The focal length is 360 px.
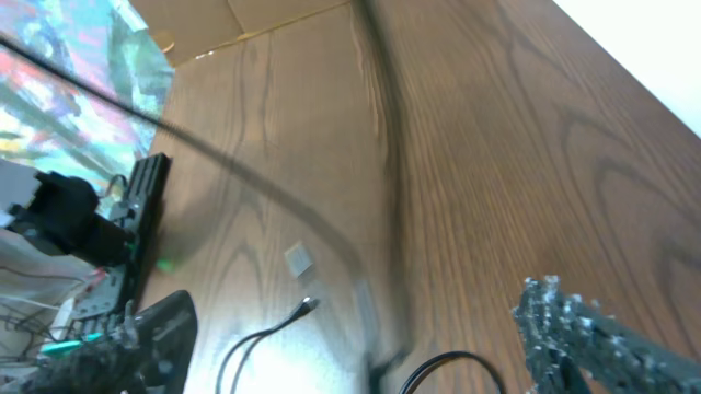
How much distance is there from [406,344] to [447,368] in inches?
1.74

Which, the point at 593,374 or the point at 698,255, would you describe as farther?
the point at 698,255

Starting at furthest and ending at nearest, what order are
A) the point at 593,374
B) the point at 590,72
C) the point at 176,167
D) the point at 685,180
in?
1. the point at 176,167
2. the point at 590,72
3. the point at 685,180
4. the point at 593,374

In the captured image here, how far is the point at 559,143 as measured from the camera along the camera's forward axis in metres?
0.44

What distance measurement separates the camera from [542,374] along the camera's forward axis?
8.3 centimetres

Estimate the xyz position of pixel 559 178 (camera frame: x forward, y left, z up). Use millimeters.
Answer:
(415, -249, 19)

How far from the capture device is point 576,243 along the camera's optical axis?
1.209 ft

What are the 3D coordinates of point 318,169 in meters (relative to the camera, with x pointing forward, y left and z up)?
(0.540, 0.044, 0.040)

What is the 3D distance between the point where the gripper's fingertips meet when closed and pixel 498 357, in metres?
0.30

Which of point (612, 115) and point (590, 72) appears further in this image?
point (590, 72)

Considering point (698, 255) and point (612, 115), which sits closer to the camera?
point (698, 255)

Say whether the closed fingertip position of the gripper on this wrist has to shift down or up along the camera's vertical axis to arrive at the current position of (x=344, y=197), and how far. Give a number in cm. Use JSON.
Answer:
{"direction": "up", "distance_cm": 3.2}

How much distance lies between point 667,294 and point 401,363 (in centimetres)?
25.1

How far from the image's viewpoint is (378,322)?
0.38 metres

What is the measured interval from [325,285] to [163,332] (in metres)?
0.36

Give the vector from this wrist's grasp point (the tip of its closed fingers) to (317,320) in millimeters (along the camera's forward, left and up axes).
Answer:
(309, 34, -107)

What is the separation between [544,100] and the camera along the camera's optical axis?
0.49 metres

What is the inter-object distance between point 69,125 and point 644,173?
1323 millimetres

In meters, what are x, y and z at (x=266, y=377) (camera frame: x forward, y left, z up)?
(0.384, 0.087, -0.198)

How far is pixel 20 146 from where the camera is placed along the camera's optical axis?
3.523ft

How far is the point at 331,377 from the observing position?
14.37 inches

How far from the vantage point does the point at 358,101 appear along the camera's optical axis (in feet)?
1.98

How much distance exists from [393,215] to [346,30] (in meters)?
0.48

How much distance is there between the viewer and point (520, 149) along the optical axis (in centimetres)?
45.4

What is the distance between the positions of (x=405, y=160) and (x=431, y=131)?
60 millimetres

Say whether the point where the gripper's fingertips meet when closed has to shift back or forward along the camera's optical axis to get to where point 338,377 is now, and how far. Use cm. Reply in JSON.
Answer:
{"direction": "forward", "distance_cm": 26.8}

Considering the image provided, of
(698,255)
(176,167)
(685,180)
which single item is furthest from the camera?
(176,167)
